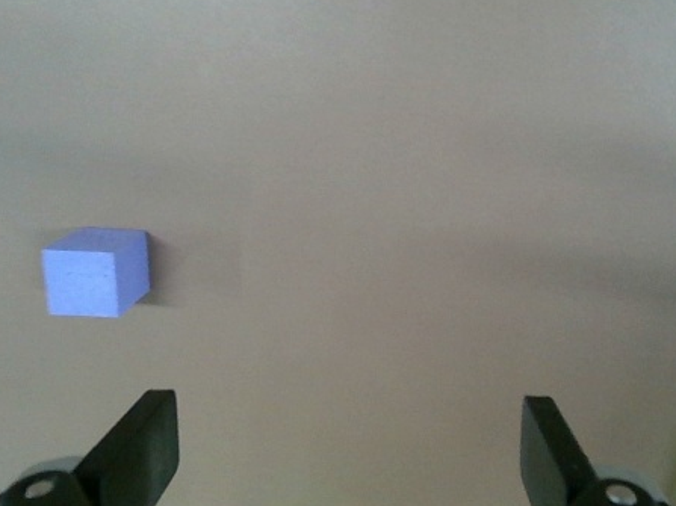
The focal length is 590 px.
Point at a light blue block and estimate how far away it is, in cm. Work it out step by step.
Position in the image: (96, 269)
Edge pixels: (96, 228), (96, 316)
Span in the image = 316 − 228 = 88 px
True span ≈ 7.8 cm
Depth = focal length × true span ÷ span in the image = 590 × 7.8 ÷ 88 = 52.3 cm
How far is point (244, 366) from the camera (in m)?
0.561
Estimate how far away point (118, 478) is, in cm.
11.8
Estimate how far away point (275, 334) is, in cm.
54.9
